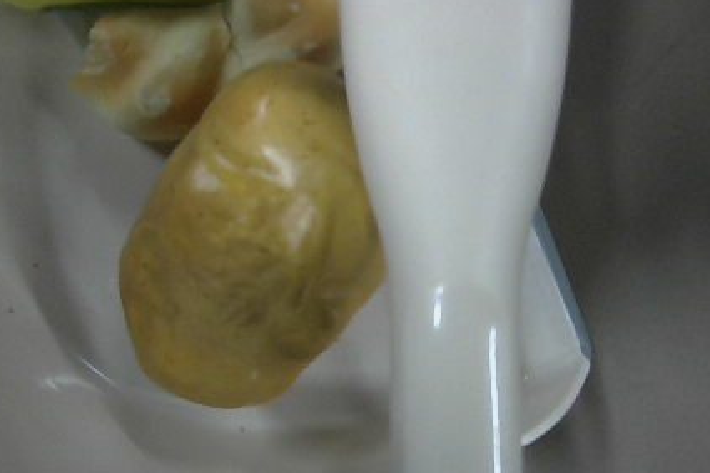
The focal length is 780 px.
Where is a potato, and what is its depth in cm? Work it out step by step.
Location: (249, 261)
Opposite edges: (166, 166), (353, 312)
Size in the image = sqrt((353 - 166)^2 + (312 - 166)^2) = 237 px
Real size: about 4.9 cm
Distance from the camera = focal length * real size / size in the image = 780 * 4.9 / 237 = 16.1 cm
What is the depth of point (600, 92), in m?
0.212
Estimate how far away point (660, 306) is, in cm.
22.3
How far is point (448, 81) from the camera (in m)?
0.127
